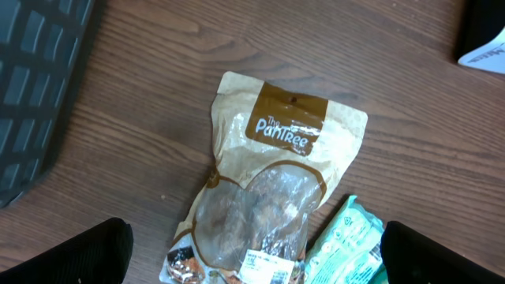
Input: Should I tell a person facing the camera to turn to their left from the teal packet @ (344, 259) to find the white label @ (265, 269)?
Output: no
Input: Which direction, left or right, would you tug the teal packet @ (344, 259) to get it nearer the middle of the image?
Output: left
